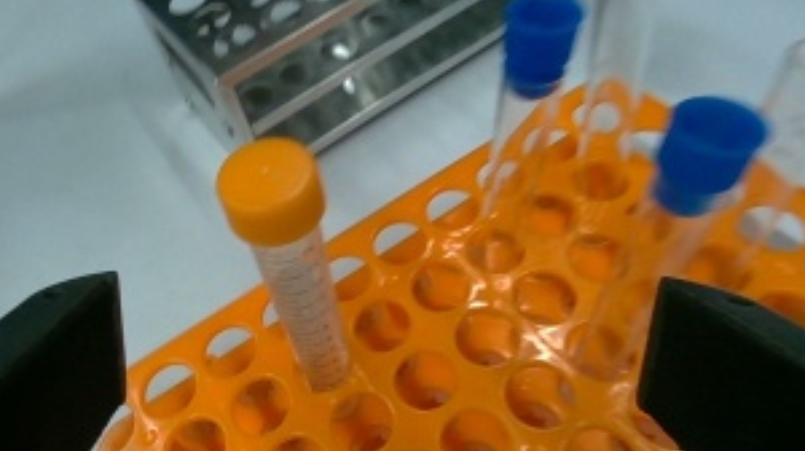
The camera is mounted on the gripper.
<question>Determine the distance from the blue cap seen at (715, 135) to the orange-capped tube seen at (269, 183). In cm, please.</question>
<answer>About 8.1 cm</answer>
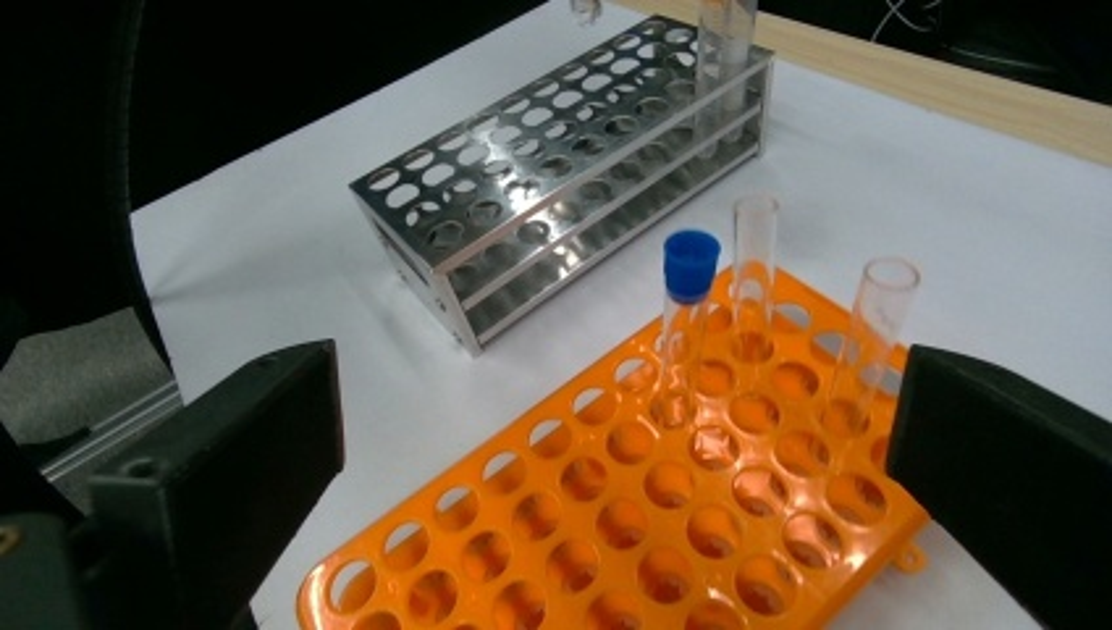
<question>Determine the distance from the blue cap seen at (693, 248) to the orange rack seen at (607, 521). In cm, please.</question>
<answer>About 10.4 cm</answer>
